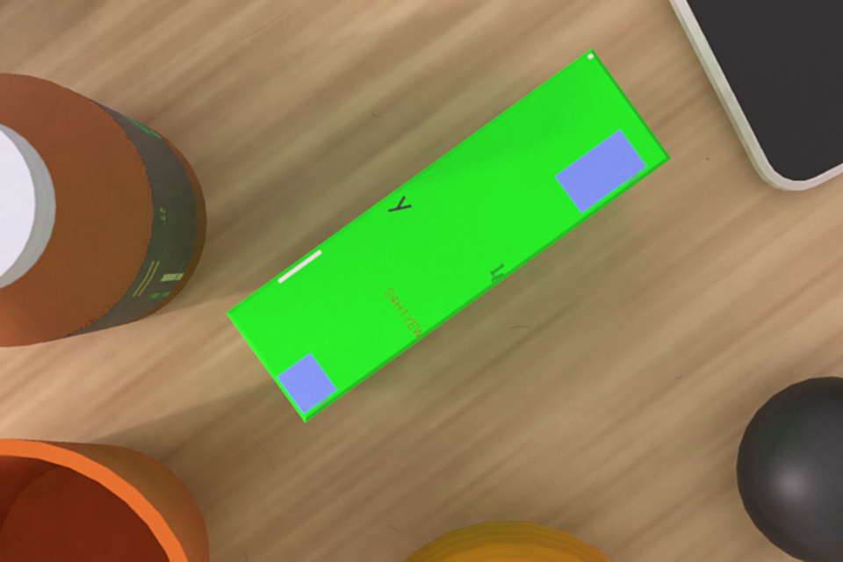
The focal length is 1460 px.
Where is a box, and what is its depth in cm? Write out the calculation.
Location: (449, 235)
Edge pixels: (265, 367), (630, 104)
Apparent span = √((630 - 265)² + (367 - 104)²) = 450 px
Real span ≈ 8.5 cm
Distance = focal length × real span / apparent span = 1460 × 8.5 / 450 = 27.6 cm
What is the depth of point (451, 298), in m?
0.28
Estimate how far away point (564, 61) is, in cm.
34.7
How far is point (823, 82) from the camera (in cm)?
33.9
